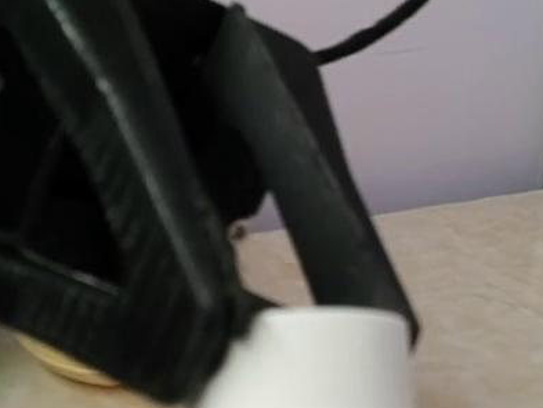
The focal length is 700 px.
Input: I need to know which is nearer the camera, point (343, 136) or point (126, 360).
Output: Point (126, 360) is closest.
Input: Camera distance of point (155, 87)?
Output: Somewhere near 0.094 m.
Input: Guess how far point (466, 158) is from the lens.
Output: 0.874 m or so.
Input: Does point (223, 28) lie beyond 0.3 m of the camera?
Output: no
Input: If you measured from the camera, would point (528, 114) or point (322, 91) be closer?
Output: Going with point (322, 91).
Input: Checking: how far is point (343, 136) from point (223, 28)?
Output: About 0.673 m, straight-line.
